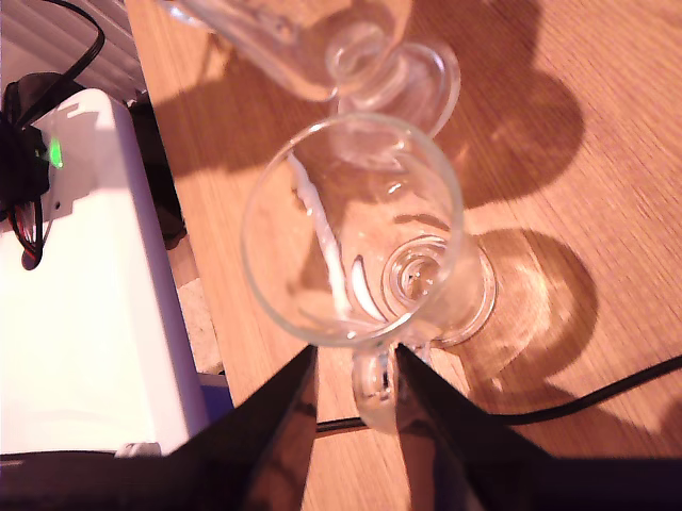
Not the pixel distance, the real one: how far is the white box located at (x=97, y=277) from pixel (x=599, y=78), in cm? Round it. 30 cm.
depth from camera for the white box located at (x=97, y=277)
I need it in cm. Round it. 31 cm.
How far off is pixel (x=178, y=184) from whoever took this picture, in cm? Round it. 30 cm.
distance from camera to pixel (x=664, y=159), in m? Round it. 0.20 m.
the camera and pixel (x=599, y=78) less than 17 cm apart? No.
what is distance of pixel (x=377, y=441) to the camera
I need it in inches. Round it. 9 in.
